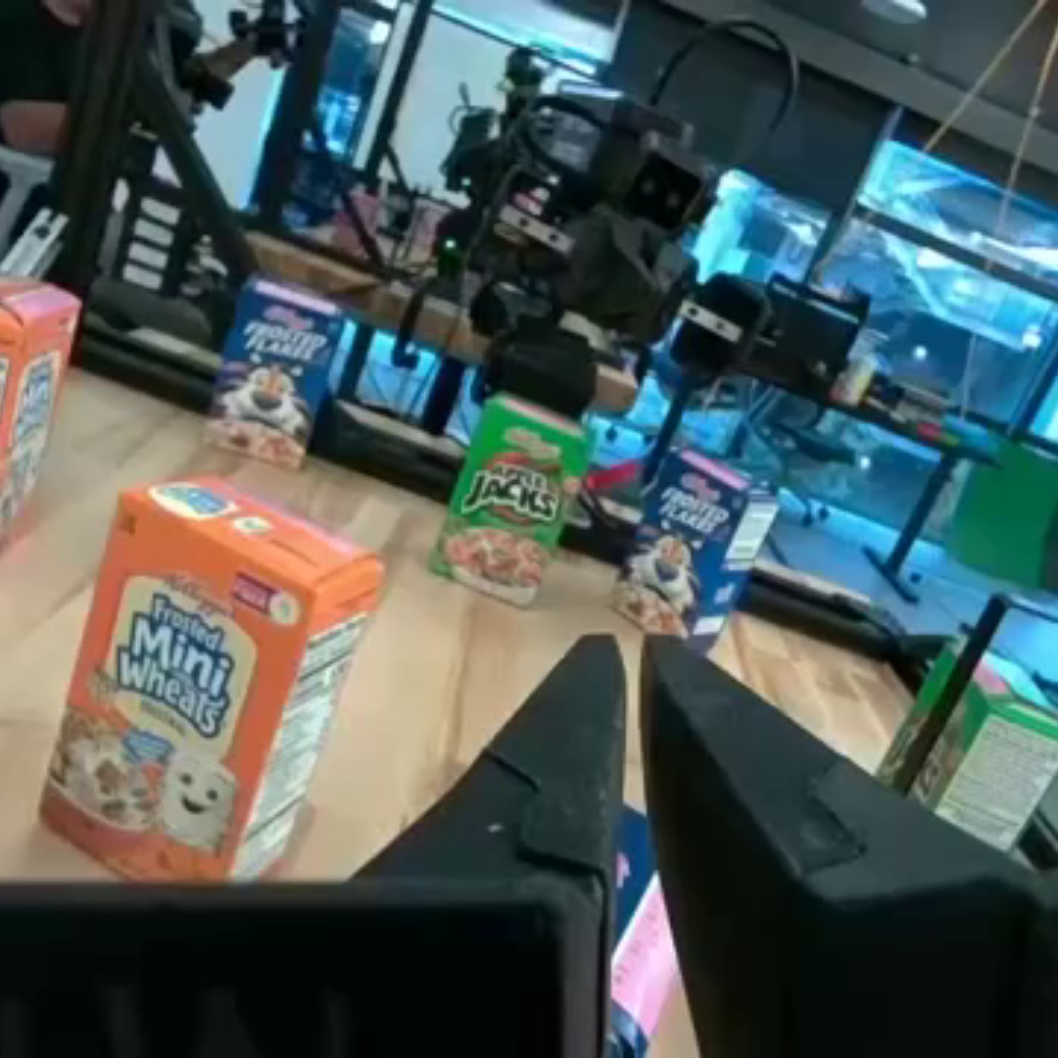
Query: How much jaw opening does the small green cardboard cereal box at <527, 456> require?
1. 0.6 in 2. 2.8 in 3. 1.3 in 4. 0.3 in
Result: 2
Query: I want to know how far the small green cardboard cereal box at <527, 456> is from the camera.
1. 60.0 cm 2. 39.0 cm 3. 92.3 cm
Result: 1
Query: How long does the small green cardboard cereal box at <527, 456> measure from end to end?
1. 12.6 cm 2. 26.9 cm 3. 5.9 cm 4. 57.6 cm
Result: 1
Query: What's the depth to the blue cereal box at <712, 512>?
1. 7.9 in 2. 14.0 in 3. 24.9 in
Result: 3
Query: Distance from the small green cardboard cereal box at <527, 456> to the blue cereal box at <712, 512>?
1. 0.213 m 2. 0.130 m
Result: 2
